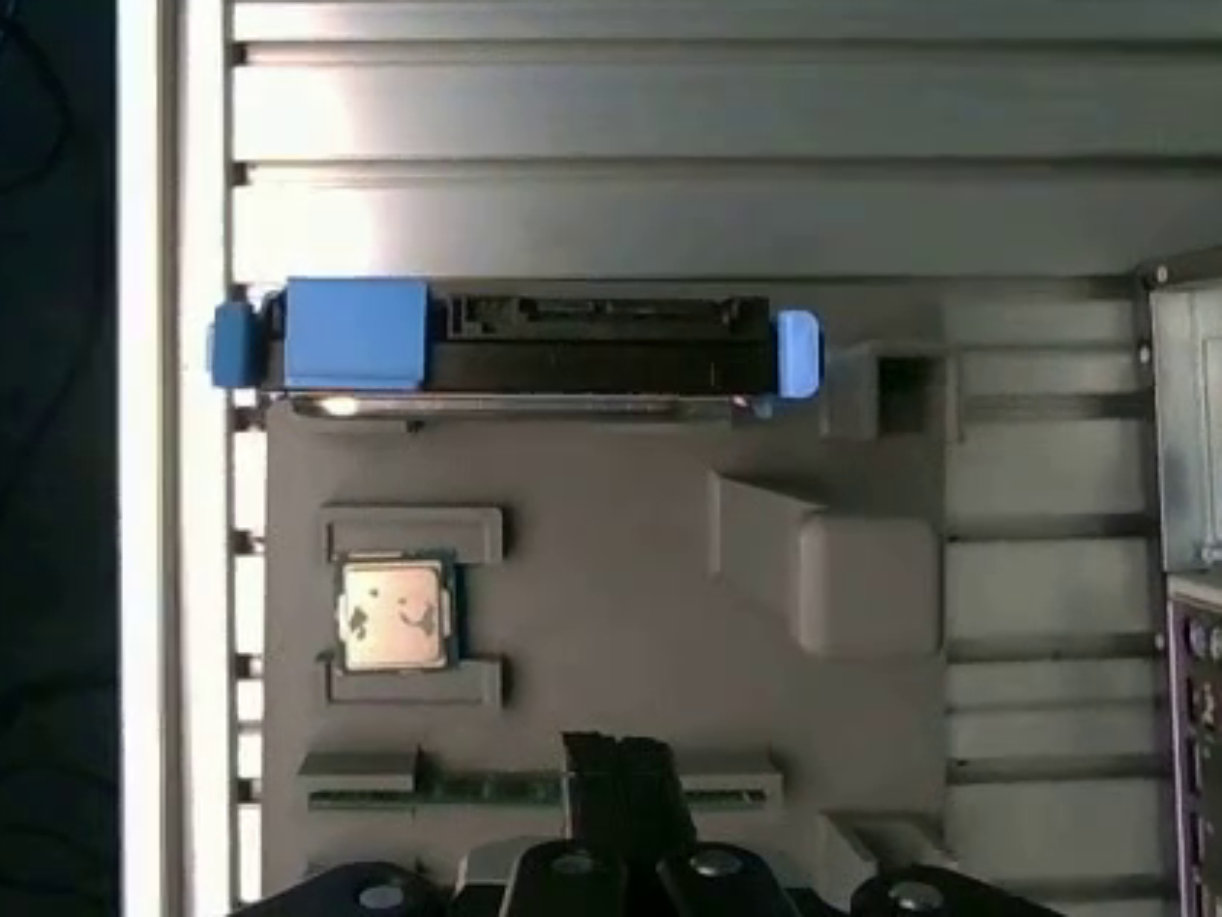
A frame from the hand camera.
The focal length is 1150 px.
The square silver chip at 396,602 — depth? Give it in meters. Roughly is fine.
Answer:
approx. 0.35 m
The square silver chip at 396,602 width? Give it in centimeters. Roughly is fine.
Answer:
approx. 3 cm
